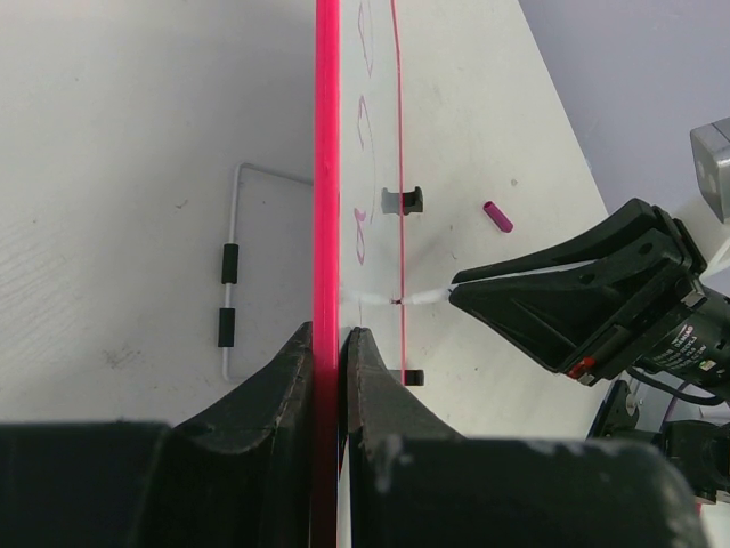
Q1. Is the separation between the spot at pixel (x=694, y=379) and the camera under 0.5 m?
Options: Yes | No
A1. Yes

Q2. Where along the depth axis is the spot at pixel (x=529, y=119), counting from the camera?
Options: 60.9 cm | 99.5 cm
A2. 60.9 cm

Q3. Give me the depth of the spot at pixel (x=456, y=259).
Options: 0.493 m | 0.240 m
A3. 0.493 m

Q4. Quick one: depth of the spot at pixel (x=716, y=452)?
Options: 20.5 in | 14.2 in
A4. 20.5 in

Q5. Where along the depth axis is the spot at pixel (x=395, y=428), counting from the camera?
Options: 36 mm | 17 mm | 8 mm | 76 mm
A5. 76 mm

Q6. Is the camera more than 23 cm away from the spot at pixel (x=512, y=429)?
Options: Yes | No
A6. Yes

